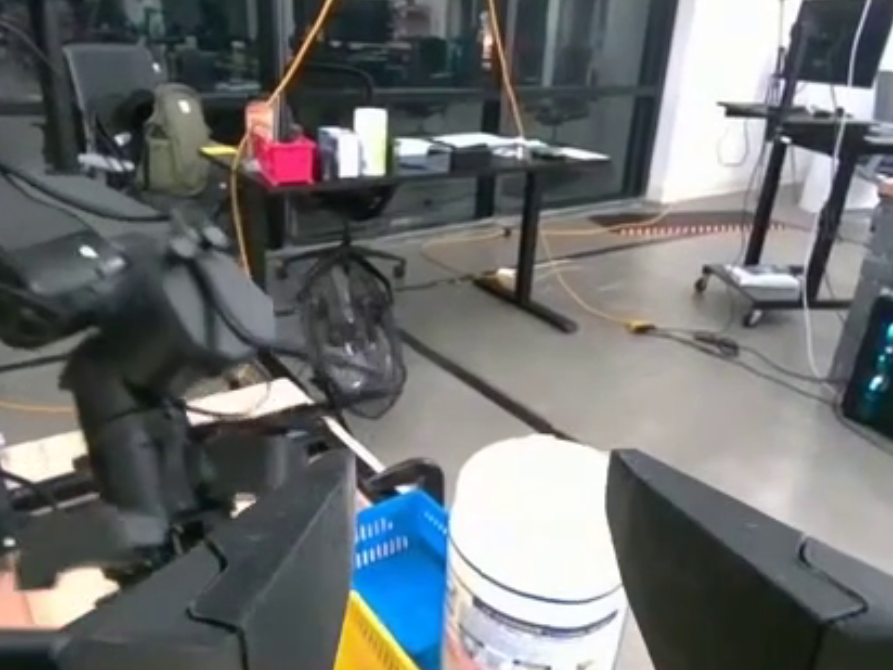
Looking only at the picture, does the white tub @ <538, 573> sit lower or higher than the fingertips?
lower
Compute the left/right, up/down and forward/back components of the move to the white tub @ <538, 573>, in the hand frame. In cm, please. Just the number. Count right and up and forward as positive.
4.6, -17.1, 19.6
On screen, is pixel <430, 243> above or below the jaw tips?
above
